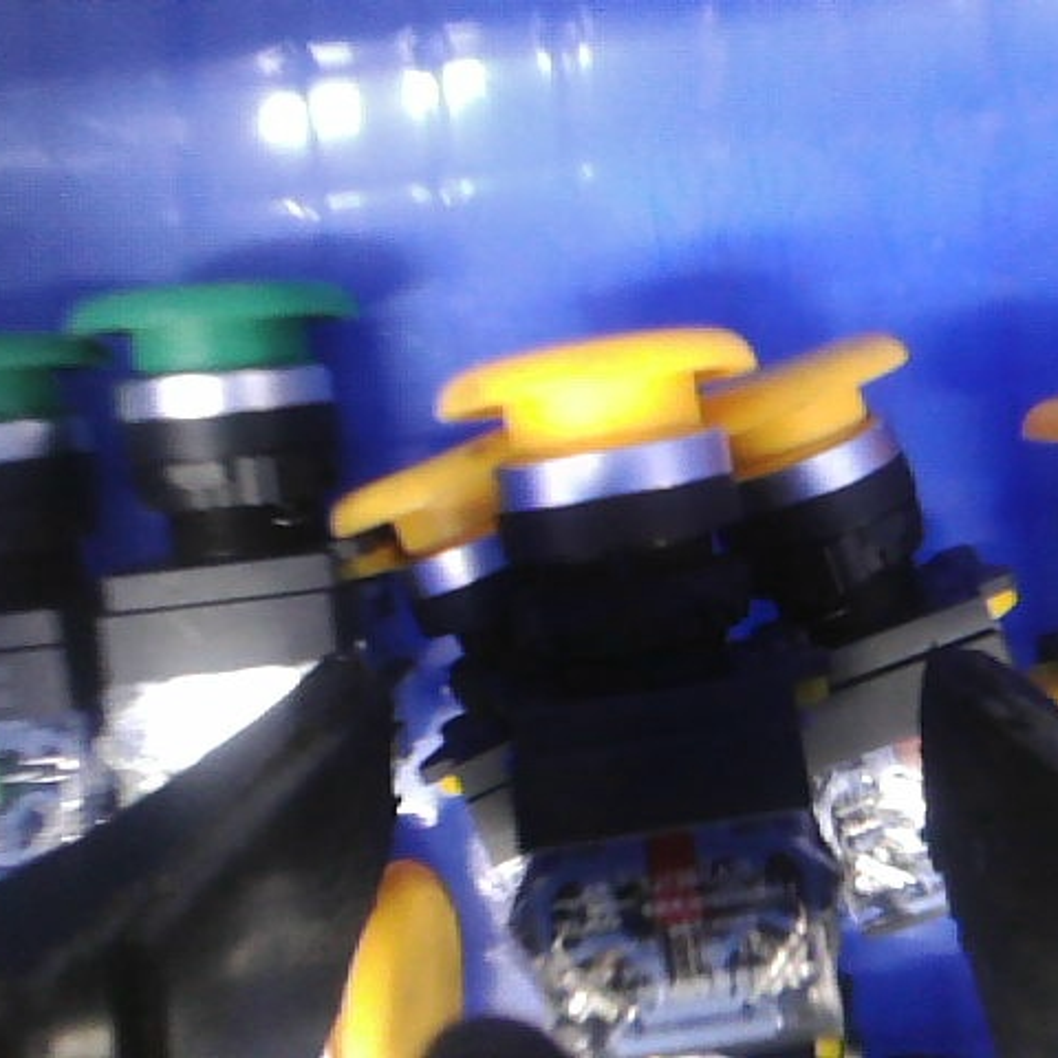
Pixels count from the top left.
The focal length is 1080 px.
How long do you think the small round yellow-orange button cap at (613, 391) is? Round it. Use a full sentence. In real life, the small round yellow-orange button cap at (613, 391) is about 4 centimetres long.
What's the camera depth reading for the small round yellow-orange button cap at (613, 391)? Round it. Use a full sentence. The depth of the small round yellow-orange button cap at (613, 391) is 12 centimetres.
